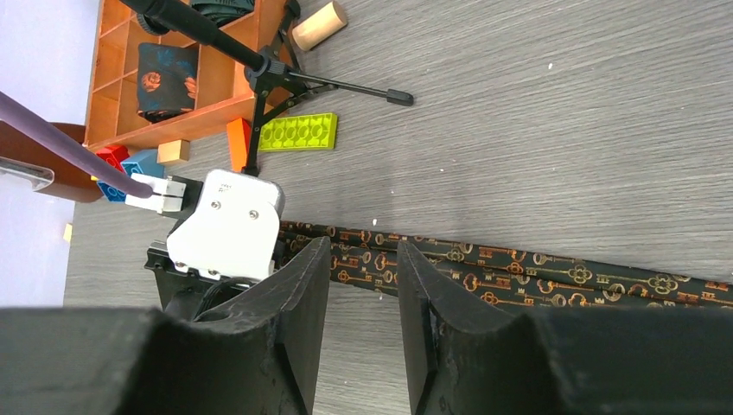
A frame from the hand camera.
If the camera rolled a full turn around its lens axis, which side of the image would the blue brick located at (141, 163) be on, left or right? left
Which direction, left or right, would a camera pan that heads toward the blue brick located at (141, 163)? left
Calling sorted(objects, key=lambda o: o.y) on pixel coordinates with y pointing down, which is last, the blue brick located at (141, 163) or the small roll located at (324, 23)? the blue brick
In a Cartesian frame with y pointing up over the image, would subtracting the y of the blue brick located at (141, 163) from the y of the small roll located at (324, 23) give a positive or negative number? positive
